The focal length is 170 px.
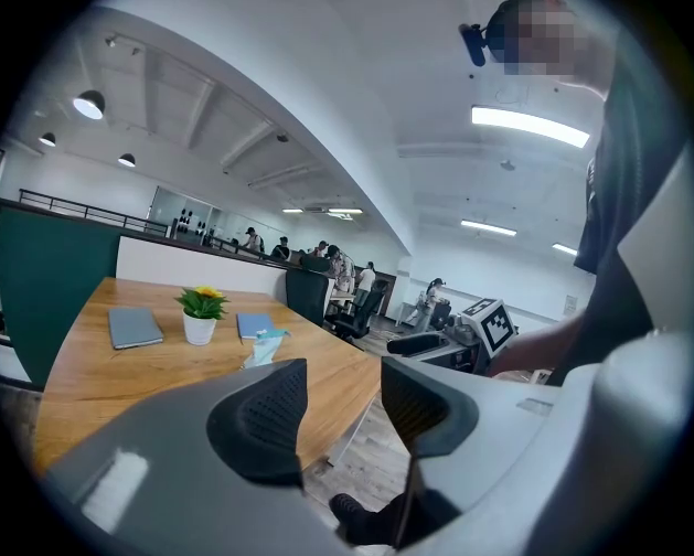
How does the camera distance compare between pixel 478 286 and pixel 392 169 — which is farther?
pixel 478 286

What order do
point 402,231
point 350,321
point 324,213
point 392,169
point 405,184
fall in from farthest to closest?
point 324,213
point 402,231
point 405,184
point 392,169
point 350,321

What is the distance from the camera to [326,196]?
505.3 centimetres

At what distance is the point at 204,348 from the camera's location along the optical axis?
38.3cm

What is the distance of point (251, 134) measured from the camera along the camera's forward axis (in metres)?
2.600

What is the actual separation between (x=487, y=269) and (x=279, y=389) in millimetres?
5093

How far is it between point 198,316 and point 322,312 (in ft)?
4.091

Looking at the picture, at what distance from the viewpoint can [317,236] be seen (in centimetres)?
580.8

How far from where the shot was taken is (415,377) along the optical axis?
0.066 metres

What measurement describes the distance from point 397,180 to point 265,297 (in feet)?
9.640

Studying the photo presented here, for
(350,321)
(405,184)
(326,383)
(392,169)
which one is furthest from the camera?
(405,184)

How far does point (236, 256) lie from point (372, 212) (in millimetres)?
2172

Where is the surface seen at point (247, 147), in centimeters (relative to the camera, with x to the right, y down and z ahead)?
(-242.2, -320.4, 306.5)

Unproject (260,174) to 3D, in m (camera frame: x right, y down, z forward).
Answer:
(-2.705, -3.255, 4.389)

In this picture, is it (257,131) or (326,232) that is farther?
(326,232)

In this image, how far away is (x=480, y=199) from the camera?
2757mm

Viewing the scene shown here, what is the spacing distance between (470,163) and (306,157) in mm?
3352

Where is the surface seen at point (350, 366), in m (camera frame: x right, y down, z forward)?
(0.013, 0.334, 0.580)

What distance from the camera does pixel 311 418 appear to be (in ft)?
1.001

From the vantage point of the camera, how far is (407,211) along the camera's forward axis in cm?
347.1

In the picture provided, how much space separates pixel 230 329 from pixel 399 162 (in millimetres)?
3428

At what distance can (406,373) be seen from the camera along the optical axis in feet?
0.238

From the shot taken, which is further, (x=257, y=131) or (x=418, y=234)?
(x=418, y=234)
